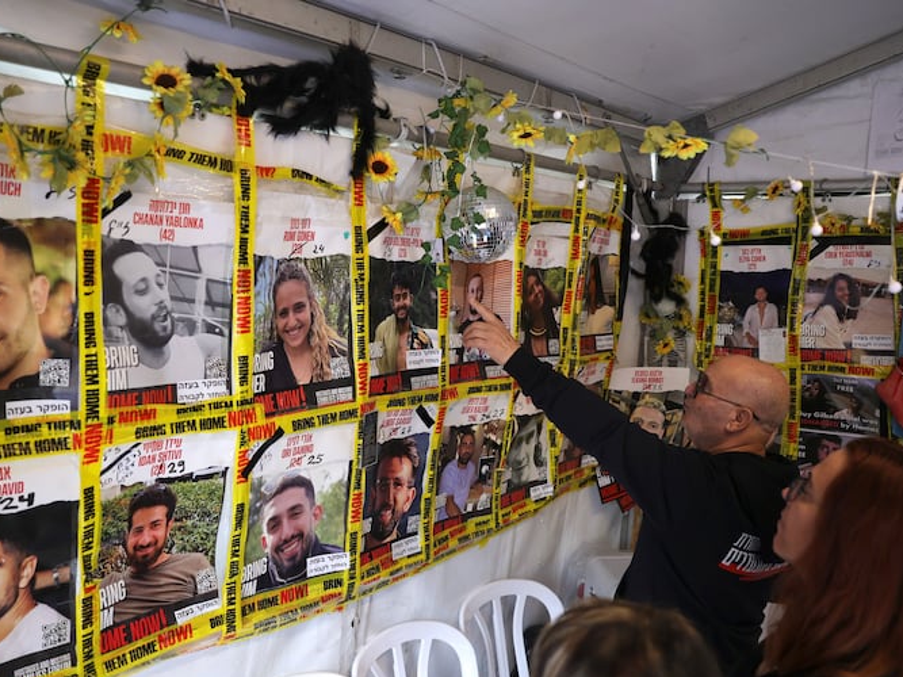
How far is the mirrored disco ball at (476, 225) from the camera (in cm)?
161.5
